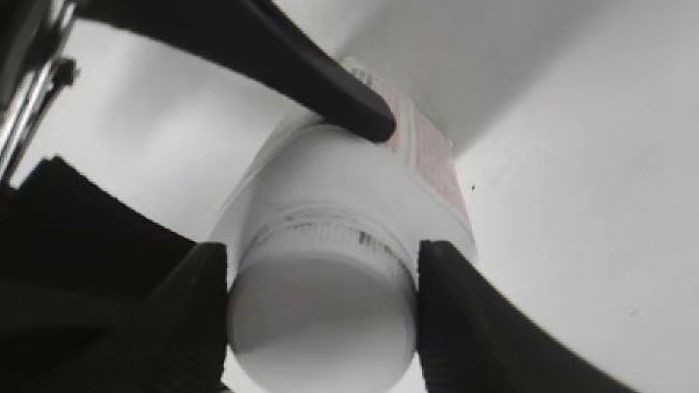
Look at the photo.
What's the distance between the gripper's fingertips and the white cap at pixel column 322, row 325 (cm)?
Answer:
1.4 centimetres
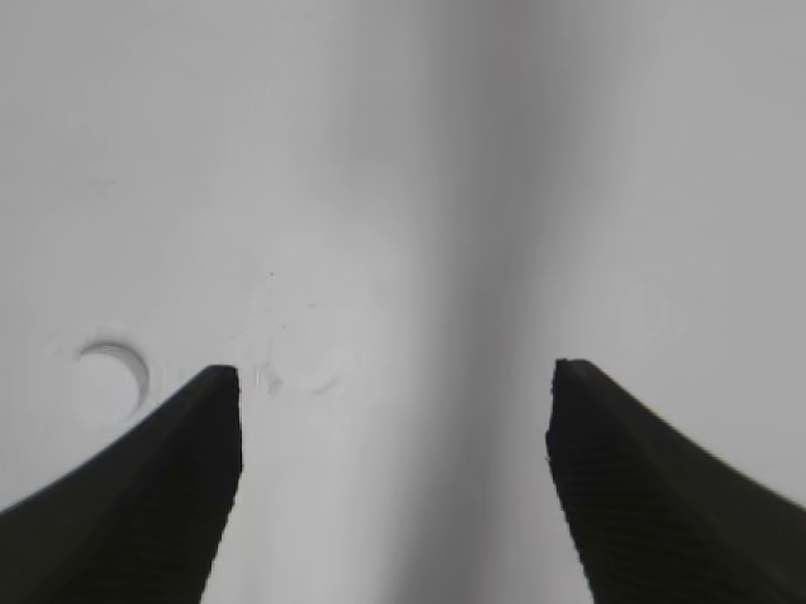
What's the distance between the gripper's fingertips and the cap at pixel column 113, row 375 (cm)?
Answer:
24.5 centimetres
